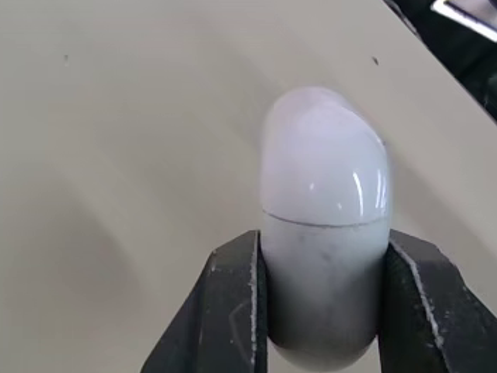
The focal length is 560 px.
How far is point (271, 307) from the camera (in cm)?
8.4
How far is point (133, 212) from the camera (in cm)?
19.4
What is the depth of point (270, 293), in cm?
8.4
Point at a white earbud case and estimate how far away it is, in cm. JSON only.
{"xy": [322, 228], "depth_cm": 7.8}
